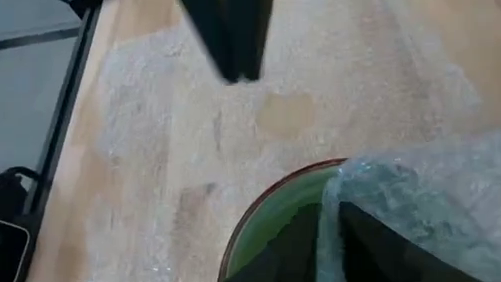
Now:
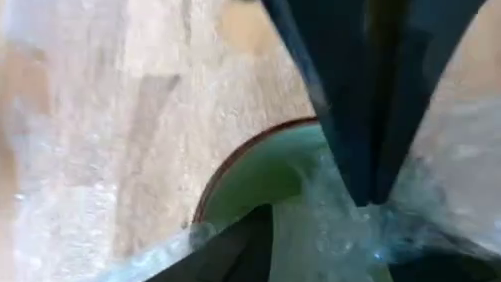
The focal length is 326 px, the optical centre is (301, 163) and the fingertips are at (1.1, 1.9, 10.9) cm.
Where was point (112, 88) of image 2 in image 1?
[157, 205]
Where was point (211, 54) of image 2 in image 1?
[252, 145]
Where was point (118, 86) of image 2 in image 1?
[162, 203]
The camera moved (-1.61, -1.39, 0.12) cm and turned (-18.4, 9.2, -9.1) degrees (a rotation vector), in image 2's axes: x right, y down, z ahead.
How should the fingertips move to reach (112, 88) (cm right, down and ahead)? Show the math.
Same point in image 1: (157, 205)
Lens distortion: small
Corrected for the turn = (157, 205) rotated by (18.4, -9.2, 9.1) degrees = (88, 68)
Parallax in x = 88 - 112 = -24 px
Pixels from centre = 88 - 301 = -213 px
Depth = (focal length × move right - pixels from centre × move ahead) / parallax = (326 × (-1.61) - (-213) × 0.12) / (-24) = (-524.86 - (-25.56)) / (-24) = -499.3 / (-24) = 20.8 cm
Right of the camera = (x - centre x) × depth / focal length = (112 - 301) × 20.8 / 326 = -12.1 cm
Down from the camera = (y - centre y) × depth / focal length = (88 - 163) × 20.8 / 326 = -4.8 cm
Offset = (right, down, depth) - fingertips = (-12.1, -4.8, 20.8) - (1.1, 1.9, 10.9) = (-13.2, -6.7, 9.9) cm
If I closed now, would that point be between the fingertips? no
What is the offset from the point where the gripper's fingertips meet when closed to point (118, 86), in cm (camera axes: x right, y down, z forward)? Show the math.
Same point in image 1: (162, 203)
Lens distortion: small
Corrected for the turn = (162, 203) rotated by (18.4, -9.2, 9.1) degrees = (94, 66)
Parallax in x = 94 - 118 = -24 px
Pixels from centre = 94 - 301 = -207 px
Depth = (focal length × move right - pixels from centre × move ahead) / parallax = (326 × (-1.61) - (-207) × 0.12) / (-24) = (-524.86 - (-24.84)) / (-24) = -500.02 / (-24) = 20.8 cm
Right of the camera ≈ -11.8 cm
Down from the camera ≈ -5.0 cm
Offset = (right, down, depth) - fingertips = (-11.8, -5.0, 20.8) - (1.1, 1.9, 10.9) = (-12.9, -6.9, 9.9) cm
If I closed now, would that point be between the fingertips? no
